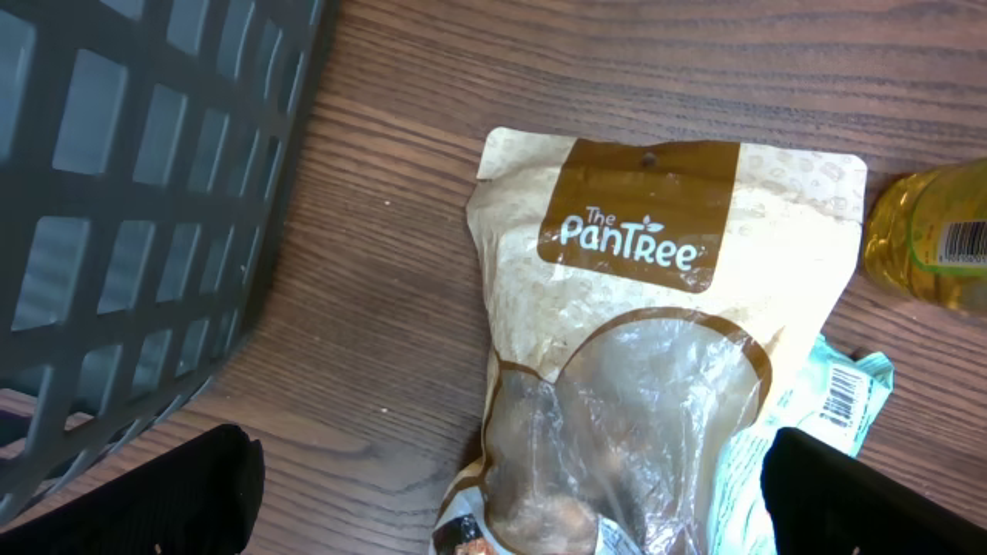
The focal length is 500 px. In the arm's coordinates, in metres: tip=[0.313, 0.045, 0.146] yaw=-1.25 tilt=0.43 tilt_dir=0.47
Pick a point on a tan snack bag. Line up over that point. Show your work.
Tan snack bag: at (666, 248)
Going straight down, the gripper lands at: (511, 352)
Gap right in the image ≈ 0.060 m
Gap up in the image ≈ 0.043 m
Image right, in the arm's axes = (cos(yaw), sin(yaw)) = (cos(-1.25), sin(-1.25)) = (0.315, -0.949)
Image up, in the arm's axes = (-sin(yaw), cos(yaw)) = (0.949, 0.315)
Move = gap right × image right + gap up × image up = 0.060 × (0.315, -0.949) + 0.043 × (0.949, 0.315) = (0.060, -0.043) m
New position = tip + move = (0.313, 0.045) + (0.060, -0.043) = (0.373, 0.002) m
Length of the move = √(0.060² + (-0.043)²) = 0.074 m
Lined up before the move (within 0.02 m)? 0.074 ≥ 0.02, so no
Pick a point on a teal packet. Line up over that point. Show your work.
Teal packet: at (830, 403)
Going straight down, the gripper lands at: (511, 352)
Gap right in the image ≈ 0.138 m
Gap up in the image ≈ -0.022 m
Image right, in the arm's axes = (cos(yaw), sin(yaw)) = (cos(-1.25), sin(-1.25)) = (0.315, -0.949)
Image up, in the arm's axes = (-sin(yaw), cos(yaw)) = (0.949, 0.315)
Move = gap right × image right + gap up × image up = 0.138 × (0.315, -0.949) + (-0.022) × (0.949, 0.315) = (0.023, -0.138) m
New position = tip + move = (0.313, 0.045) + (0.023, -0.138) = (0.336, -0.093) m
Length of the move = √(0.023² + (-0.138)²) = 0.140 m
Lined up before the move (within 0.02 m)? 0.140 ≥ 0.02, so no
